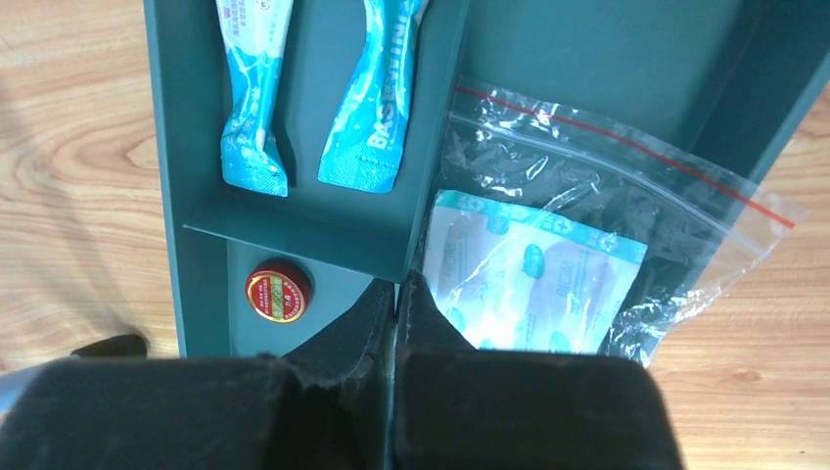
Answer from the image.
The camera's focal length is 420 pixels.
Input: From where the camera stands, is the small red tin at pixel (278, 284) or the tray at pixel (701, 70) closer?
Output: The tray is nearer.
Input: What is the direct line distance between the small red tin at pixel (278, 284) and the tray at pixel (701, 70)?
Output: The distance is about 151 millimeters.
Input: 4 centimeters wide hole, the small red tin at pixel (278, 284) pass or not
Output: yes
